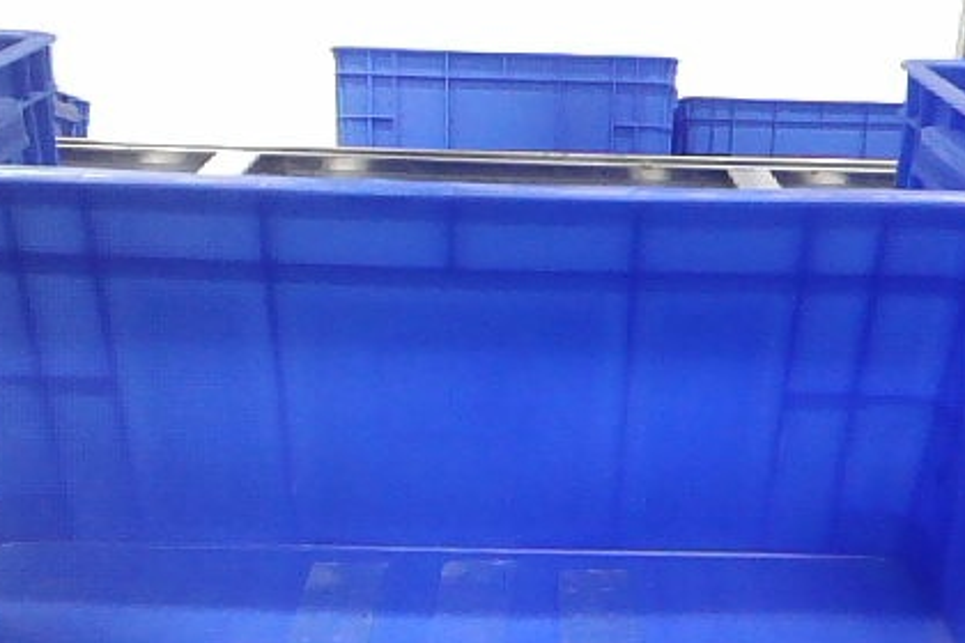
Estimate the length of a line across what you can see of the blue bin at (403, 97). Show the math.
True size ≈ 31.1 cm
Edges: (337, 96), (675, 107)
Size in pixels = √((675 - 337)² + (107 - 96)²) = 338 px
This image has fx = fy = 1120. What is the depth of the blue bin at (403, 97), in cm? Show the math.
Depth = focal length · true size / size in pixels = 1120 · 31.1 / 338 = 103.1 cm
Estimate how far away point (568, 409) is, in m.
0.432
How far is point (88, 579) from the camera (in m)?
0.442
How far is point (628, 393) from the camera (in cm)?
42.9
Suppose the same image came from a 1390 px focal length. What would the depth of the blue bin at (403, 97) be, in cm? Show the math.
Depth = focal length · true size / size in pixels = 1390 · 31.1 / 338 = 127.9 cm
